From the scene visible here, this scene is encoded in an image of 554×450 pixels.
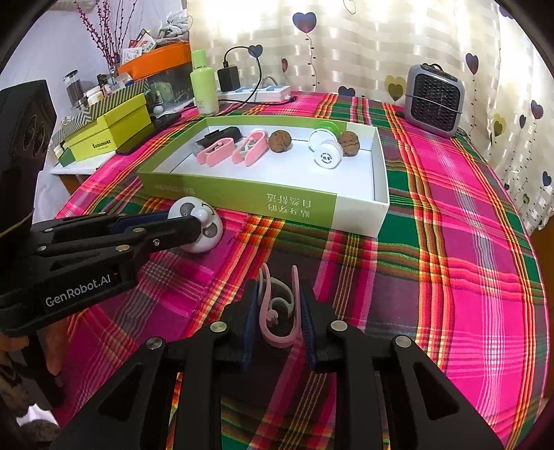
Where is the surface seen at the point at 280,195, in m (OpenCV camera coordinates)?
(0.003, -0.026, 0.152)

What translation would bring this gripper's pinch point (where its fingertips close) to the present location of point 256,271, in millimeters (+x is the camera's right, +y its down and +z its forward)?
(-14, -10, 15)

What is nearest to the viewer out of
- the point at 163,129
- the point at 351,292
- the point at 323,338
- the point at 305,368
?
the point at 323,338

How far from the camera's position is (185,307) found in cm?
12.9

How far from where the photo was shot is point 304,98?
1.386 ft

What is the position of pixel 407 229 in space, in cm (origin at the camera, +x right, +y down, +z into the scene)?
(11.0, -0.2, 15.4)

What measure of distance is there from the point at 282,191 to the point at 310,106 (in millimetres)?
323

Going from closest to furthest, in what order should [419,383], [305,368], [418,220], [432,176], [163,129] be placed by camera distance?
[419,383]
[305,368]
[418,220]
[432,176]
[163,129]

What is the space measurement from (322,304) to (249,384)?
2.47 inches

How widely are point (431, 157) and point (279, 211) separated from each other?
0.250 meters

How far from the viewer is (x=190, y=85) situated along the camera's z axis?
531mm

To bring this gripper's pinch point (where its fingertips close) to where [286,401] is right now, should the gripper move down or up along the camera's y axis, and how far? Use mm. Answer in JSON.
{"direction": "down", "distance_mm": 54}

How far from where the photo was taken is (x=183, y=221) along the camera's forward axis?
13.1 centimetres

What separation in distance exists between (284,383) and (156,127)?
475 mm

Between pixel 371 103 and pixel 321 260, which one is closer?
pixel 321 260

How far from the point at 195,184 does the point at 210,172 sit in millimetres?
62

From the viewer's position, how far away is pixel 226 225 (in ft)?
0.573

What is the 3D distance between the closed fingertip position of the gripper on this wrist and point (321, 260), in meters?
0.038

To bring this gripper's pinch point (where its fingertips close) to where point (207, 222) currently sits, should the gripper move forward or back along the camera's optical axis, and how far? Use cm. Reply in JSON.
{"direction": "forward", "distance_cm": 2.1}

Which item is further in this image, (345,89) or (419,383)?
(345,89)

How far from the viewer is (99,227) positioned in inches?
4.60

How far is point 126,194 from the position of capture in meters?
0.228

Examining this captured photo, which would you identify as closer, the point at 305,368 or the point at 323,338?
the point at 323,338

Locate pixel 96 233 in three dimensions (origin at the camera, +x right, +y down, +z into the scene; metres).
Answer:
(-0.131, 0.001, 0.115)

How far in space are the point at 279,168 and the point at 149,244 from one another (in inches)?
6.23

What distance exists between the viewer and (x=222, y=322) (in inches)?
3.09

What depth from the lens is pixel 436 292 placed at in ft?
0.379
